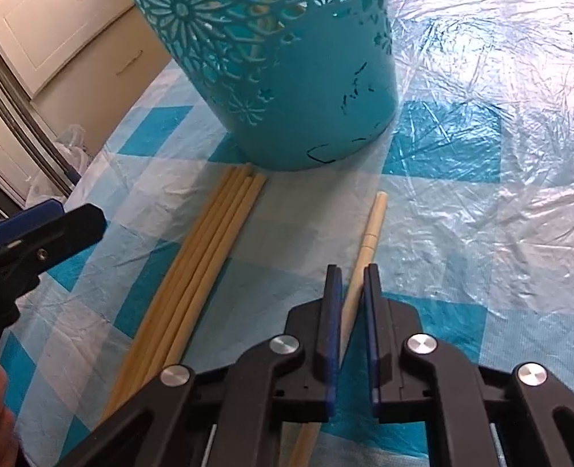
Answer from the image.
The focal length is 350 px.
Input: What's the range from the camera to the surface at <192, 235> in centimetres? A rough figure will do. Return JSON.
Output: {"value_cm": 18}
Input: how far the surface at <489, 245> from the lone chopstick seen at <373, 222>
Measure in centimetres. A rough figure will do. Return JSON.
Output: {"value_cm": 5}
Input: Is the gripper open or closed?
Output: It is nearly closed, with its fingers on either side of a thin wooden stick.
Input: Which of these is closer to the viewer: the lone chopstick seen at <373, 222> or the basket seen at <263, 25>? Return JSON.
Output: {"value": "basket"}
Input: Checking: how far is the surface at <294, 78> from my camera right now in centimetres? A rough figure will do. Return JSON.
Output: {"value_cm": 13}
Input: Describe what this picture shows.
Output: A black gripper is around a thin wooden stick on a blue and white checked tablecloth, with a few more sticks lying to the left and a teal container with a floral pattern behind them.
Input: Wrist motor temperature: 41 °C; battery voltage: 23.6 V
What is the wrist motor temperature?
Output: 41 °C
